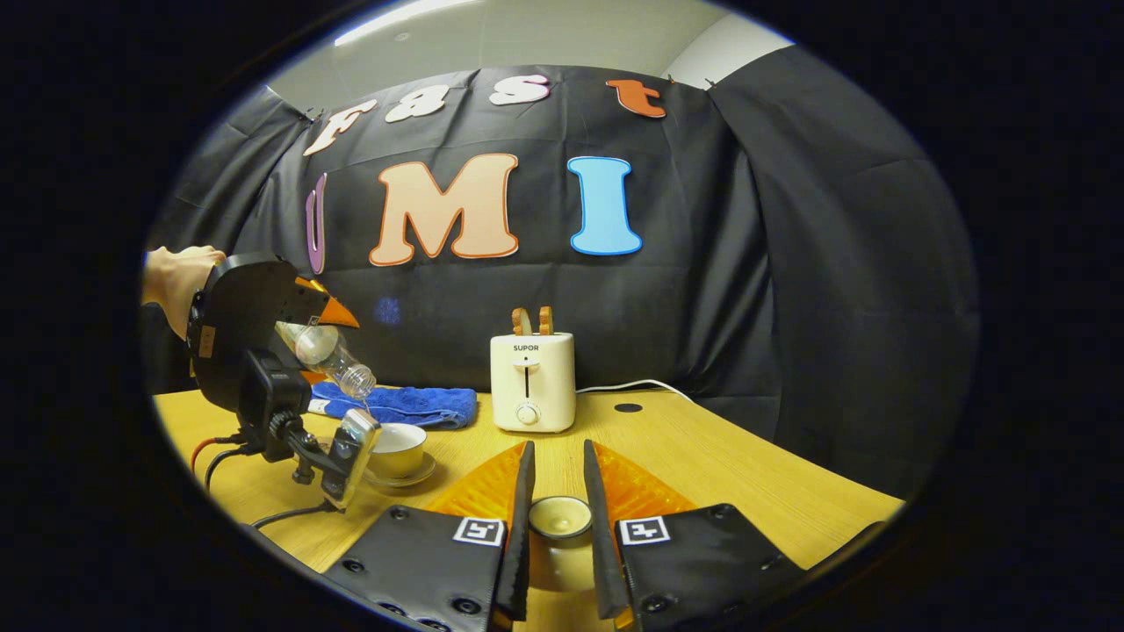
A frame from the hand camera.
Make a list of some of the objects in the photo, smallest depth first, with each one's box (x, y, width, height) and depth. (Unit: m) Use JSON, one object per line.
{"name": "white cup", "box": [367, 423, 60, 56], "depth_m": 0.198}
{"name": "white toaster", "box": [490, 333, 86, 100], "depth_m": 0.390}
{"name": "blue towel", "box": [312, 380, 165, 48], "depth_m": 0.421}
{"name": "orange letter", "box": [369, 154, 149, 112], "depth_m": 0.572}
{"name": "blue letter", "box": [567, 156, 76, 99], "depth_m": 0.602}
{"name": "black curtain", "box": [235, 66, 545, 373], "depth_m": 0.609}

